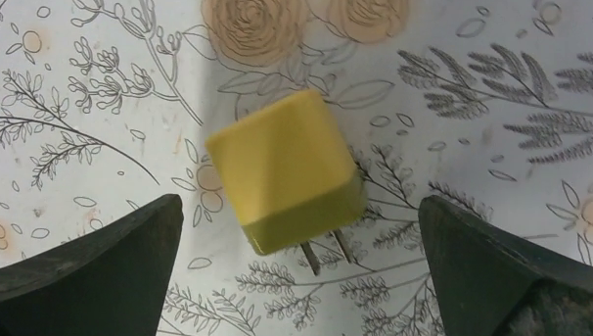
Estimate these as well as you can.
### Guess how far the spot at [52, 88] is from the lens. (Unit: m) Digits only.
0.176

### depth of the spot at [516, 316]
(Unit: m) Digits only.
0.084

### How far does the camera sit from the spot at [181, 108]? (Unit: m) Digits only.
0.165

